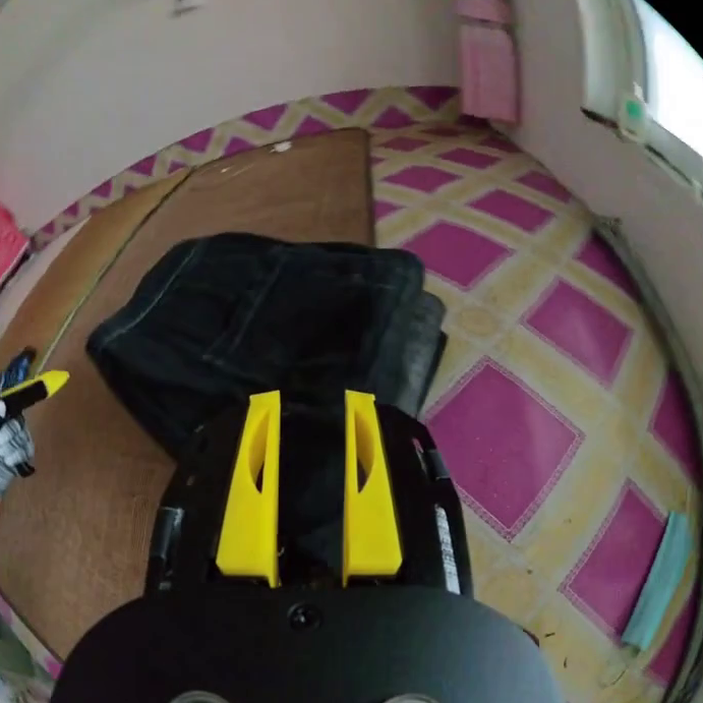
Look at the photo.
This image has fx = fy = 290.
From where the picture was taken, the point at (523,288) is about 56.6 centimetres away.
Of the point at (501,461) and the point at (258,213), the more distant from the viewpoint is the point at (258,213).
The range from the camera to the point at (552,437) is 38.7 centimetres.
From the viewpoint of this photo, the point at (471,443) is 40.0 centimetres away.
